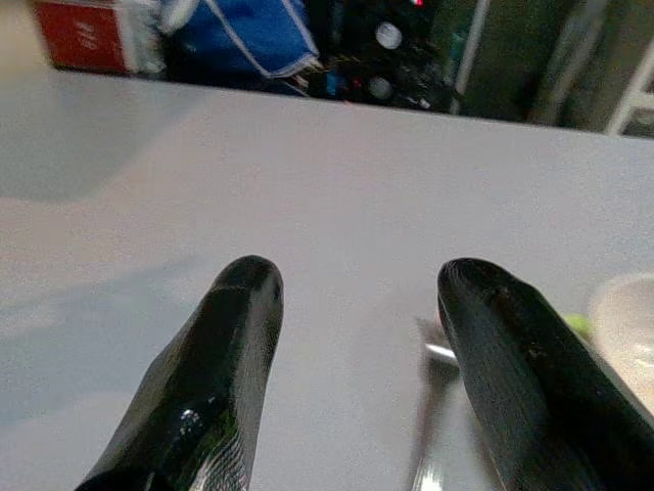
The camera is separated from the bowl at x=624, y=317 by 22.8 centimeters.
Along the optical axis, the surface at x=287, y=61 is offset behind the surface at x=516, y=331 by 69.3 centimeters.
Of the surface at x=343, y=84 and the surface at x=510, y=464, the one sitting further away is the surface at x=343, y=84.
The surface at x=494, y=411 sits 7.6 centimeters from the camera.
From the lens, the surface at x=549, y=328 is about 6.8 centimeters away.
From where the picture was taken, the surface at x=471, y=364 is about 8.6 centimeters away.
